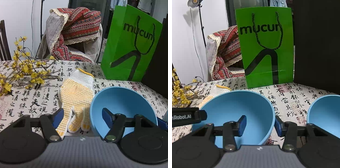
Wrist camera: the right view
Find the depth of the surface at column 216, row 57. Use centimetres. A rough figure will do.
76 centimetres
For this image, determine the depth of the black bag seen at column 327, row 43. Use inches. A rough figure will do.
9 inches
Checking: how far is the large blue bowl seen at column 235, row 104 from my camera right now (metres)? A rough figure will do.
0.20 metres
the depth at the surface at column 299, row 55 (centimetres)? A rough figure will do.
30 centimetres
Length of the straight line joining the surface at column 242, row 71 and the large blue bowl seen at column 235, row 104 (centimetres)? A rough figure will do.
75 centimetres
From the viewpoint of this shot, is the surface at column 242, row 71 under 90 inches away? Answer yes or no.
yes
